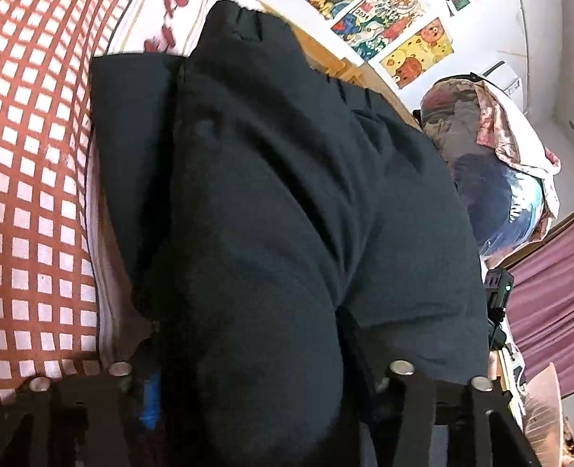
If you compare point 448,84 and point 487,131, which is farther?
point 448,84

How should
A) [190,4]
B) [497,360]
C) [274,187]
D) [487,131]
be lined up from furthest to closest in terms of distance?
[487,131]
[497,360]
[190,4]
[274,187]

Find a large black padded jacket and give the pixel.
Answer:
[274, 192]

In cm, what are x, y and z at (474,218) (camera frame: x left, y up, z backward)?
(-47.2, 3.8, -61.9)

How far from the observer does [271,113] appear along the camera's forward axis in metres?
0.108

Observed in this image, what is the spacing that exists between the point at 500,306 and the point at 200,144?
17.07 inches

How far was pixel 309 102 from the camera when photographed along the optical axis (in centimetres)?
11.3

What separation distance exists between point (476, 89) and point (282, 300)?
2.867 ft

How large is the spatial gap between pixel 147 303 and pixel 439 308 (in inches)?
5.36

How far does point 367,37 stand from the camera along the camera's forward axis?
2.929 feet

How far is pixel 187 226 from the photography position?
9.0 cm

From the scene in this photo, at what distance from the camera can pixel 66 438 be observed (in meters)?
0.046

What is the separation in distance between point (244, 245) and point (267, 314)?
0.022 metres

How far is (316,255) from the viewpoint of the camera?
100 millimetres

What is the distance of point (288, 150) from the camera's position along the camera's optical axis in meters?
0.104

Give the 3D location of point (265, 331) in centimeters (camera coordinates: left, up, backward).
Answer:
(0.6, -2.7, -7.8)

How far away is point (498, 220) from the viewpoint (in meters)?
0.577

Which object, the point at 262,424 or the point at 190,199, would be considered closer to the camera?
the point at 262,424
